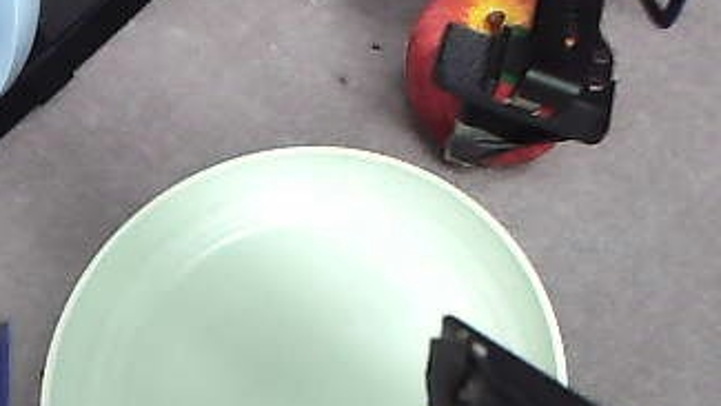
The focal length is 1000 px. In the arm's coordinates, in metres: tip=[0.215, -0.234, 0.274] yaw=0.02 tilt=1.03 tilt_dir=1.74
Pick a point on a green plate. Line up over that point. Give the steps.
Green plate: pixel (296, 402)
Where the gripper would land: below the image
Gap right in the image: about -0.034 m
Gap up in the image: about 0.104 m
Image right, in the arm's axes = (cos(yaw), sin(yaw)) = (cos(0.02), sin(0.02)) = (1.000, 0.020)
Image up, in the arm's axes = (-sin(yaw), cos(yaw)) = (-0.020, 1.000)
Move = gap right * image right + gap up * image up = -0.034 * (1.000, 0.020) + 0.104 * (-0.020, 1.000) = (-0.036, 0.103) m
Target = tip + move = (0.215, -0.234) + (-0.036, 0.103) = (0.179, -0.131) m
Length of the move = sqrt((-0.036)^2 + 0.103^2) = 0.109 m
Lined up to begin with (within 0.02 m)? 0.109 >= 0.02, so no
